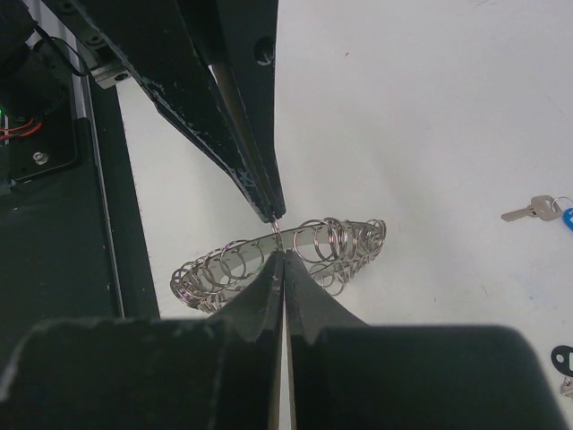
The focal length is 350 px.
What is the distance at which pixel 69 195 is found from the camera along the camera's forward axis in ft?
1.146

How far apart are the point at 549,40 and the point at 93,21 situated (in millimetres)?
505

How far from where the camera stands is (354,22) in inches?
17.15

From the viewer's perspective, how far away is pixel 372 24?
1.418 ft

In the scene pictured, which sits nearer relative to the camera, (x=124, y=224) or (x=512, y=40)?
(x=124, y=224)

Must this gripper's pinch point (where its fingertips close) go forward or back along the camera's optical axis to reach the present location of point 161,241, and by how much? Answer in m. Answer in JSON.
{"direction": "forward", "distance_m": 0.178}

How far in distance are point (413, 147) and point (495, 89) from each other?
0.125 meters

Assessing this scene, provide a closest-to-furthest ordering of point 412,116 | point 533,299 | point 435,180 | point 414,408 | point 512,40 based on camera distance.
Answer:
1. point 414,408
2. point 533,299
3. point 435,180
4. point 412,116
5. point 512,40

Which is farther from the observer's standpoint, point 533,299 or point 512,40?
point 512,40

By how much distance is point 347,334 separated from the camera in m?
0.033

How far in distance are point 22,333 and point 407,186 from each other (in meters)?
0.367

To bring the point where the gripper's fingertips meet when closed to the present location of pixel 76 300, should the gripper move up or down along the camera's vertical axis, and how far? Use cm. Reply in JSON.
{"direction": "down", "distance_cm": 5.4}

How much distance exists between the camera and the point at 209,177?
13.91 inches

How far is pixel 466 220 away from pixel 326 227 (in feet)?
0.646

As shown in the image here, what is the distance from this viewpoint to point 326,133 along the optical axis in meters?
0.368

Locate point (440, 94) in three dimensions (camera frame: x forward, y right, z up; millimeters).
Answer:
(381, 168, 137)

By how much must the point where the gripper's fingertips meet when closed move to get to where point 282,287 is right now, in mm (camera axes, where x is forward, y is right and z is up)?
(-43, 0, -3)

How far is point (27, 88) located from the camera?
1.171ft

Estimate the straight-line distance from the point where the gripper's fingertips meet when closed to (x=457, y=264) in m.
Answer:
0.216

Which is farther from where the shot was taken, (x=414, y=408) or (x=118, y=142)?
(x=118, y=142)

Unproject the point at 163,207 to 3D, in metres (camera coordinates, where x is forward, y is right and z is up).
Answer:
(0.343, -0.122, 0.012)

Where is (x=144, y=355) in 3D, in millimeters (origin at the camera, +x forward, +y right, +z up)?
(32, -13, -12)

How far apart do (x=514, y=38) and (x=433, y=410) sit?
1.687 feet

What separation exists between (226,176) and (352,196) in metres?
0.126

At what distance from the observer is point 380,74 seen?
39.7 cm

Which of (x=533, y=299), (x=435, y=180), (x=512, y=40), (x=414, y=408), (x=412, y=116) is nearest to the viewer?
(x=414, y=408)

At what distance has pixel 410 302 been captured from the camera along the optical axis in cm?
29.2
